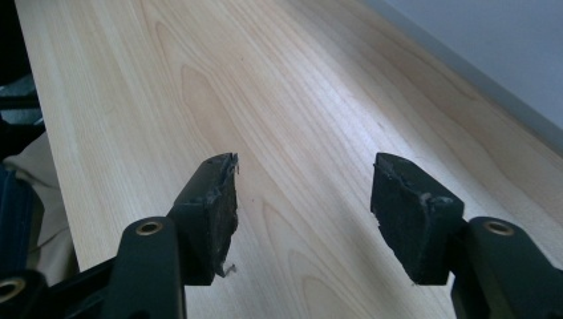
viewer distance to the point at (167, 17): 24 cm.
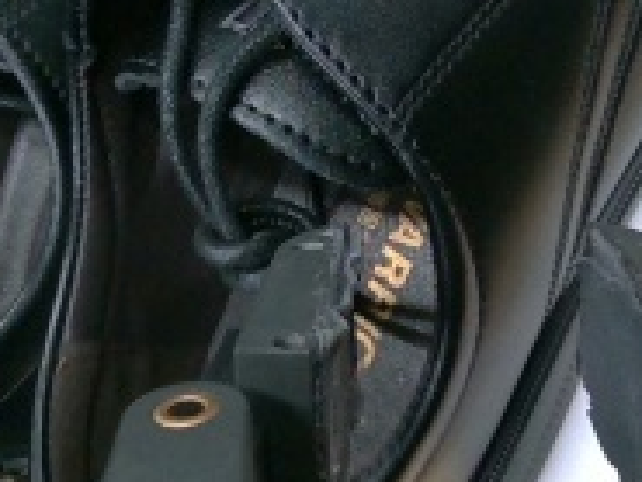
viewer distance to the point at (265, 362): 8 cm.
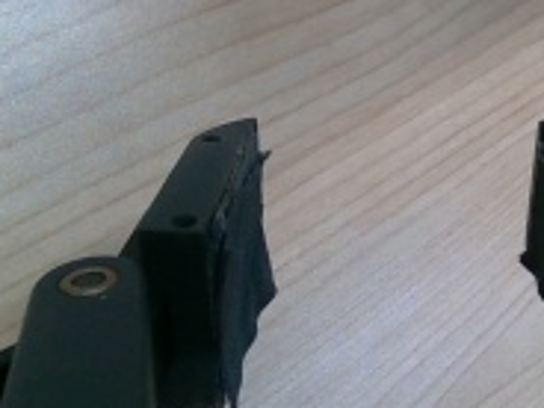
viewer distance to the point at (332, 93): 16 cm.
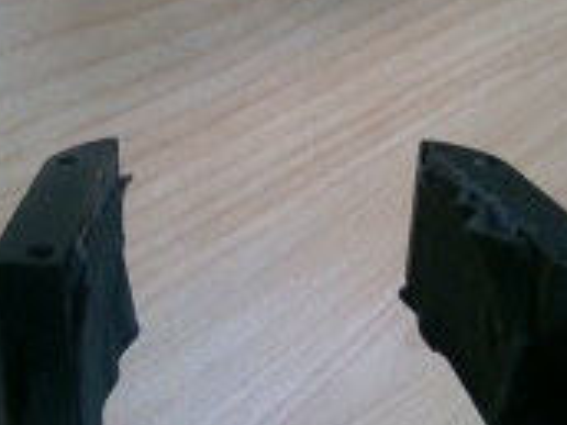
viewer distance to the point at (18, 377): 8 cm.
